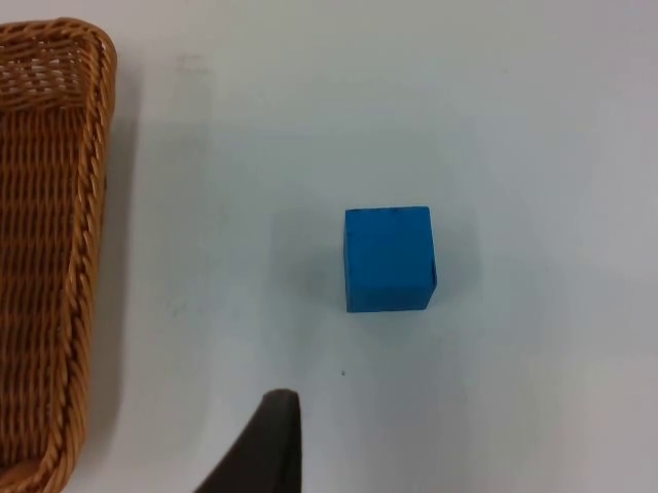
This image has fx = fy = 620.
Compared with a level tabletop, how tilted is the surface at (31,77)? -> About 68 degrees.
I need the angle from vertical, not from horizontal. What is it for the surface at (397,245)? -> About 87 degrees.
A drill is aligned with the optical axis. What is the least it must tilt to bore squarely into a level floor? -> About 25 degrees.
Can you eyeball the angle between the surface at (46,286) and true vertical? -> About 90 degrees.
